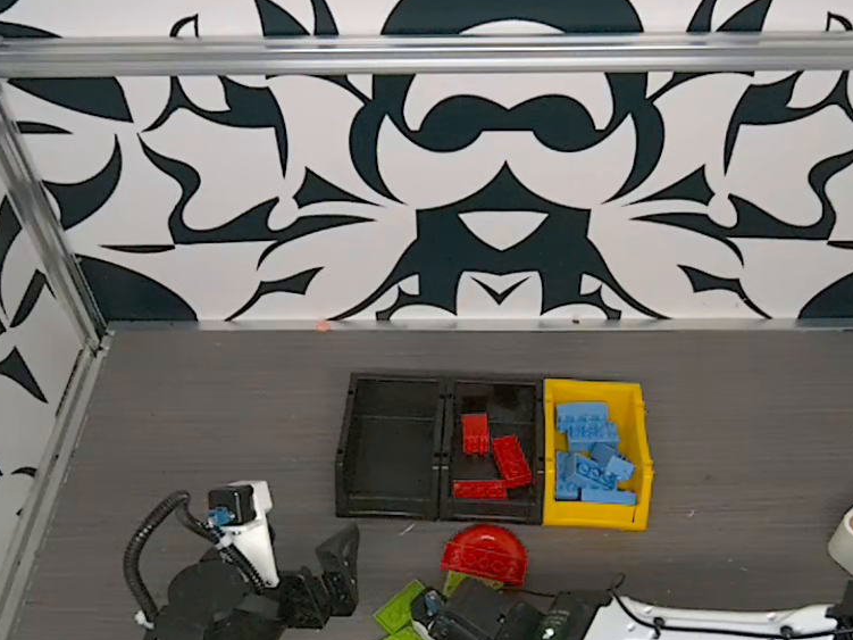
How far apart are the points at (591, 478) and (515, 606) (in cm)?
35.9
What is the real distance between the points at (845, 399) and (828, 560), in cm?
32.3
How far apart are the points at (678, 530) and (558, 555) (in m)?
0.155
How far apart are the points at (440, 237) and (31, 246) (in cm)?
53.9
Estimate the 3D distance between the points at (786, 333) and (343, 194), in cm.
66.7
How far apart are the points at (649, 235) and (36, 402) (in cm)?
86.3
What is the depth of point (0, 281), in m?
1.062
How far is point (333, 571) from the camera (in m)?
0.757
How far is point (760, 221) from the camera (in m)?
1.169
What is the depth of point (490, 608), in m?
0.696
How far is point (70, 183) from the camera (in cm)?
108.1
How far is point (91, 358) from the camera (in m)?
1.264
